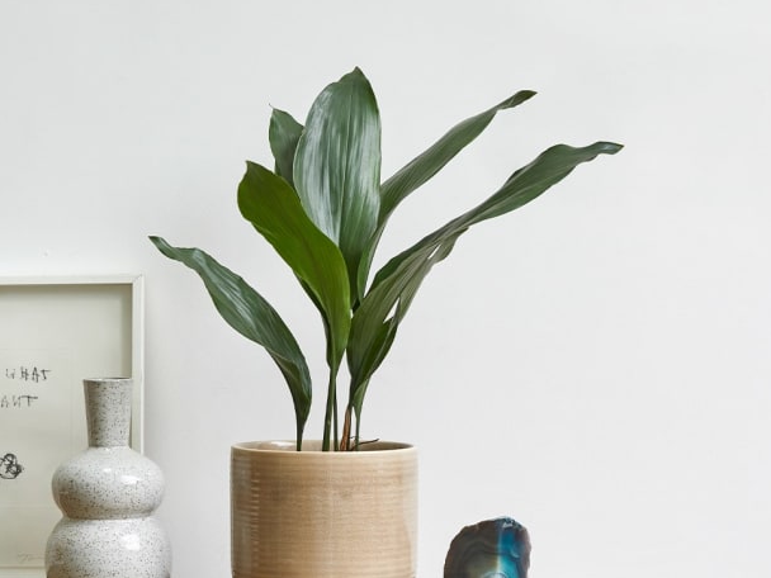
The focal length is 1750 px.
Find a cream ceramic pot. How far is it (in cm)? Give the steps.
Pixel: (323, 529)
Opposite edges: (232, 521), (416, 536)
Apparent span = √((416 − 232)² + (536 − 521)²) = 185 px
Physical span ≈ 16.8 cm
Distance from the camera = focal length × physical span / apparent span = 1750 × 16.8 / 185 = 158.9 cm
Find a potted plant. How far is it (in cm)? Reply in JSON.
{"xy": [330, 247], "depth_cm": 154.6}
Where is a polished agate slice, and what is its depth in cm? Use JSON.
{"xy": [488, 569], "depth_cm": 161.5}
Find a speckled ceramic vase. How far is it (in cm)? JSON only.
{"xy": [108, 516], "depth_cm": 165.8}
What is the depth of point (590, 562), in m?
1.80
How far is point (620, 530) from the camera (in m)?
1.80
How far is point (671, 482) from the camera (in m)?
1.79
